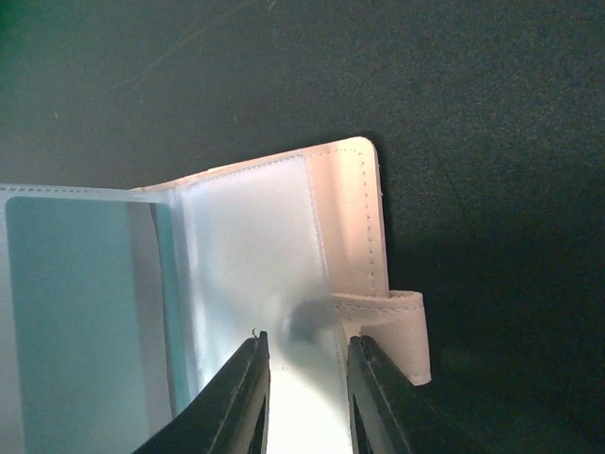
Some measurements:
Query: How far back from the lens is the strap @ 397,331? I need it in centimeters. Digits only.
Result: 8.5
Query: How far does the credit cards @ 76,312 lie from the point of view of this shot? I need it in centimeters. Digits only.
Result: 9.7
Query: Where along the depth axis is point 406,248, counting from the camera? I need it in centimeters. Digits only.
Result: 9.5
